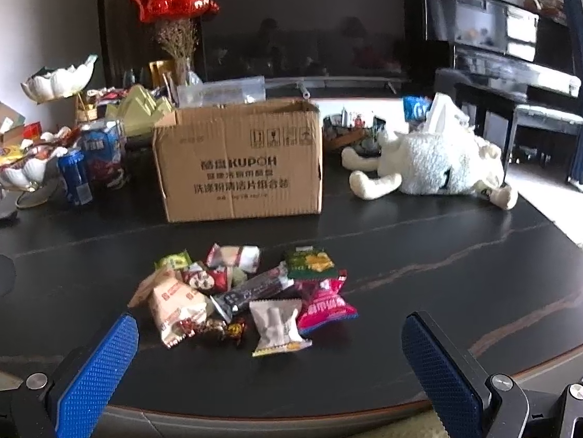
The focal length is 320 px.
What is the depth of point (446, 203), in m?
0.488
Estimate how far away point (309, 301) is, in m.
0.297
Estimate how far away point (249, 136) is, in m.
0.414
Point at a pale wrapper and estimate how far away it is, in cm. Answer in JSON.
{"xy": [278, 325], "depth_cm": 26.8}
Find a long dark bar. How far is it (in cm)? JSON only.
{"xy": [252, 293], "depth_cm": 32.2}
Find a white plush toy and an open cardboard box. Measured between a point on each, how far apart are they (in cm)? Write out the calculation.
White plush toy: pixel (432, 166), depth ~ 48.3 cm
Open cardboard box: pixel (239, 160), depth ~ 42.9 cm
Offset across the image ~ 31.2 cm
Depth offset = 48.3 - 42.9 = 5.4 cm
Straight-line distance = sqrt(offset across the image**2 + depth offset**2) = sqrt(31.2**2 + 5.4**2) = 31.7 cm
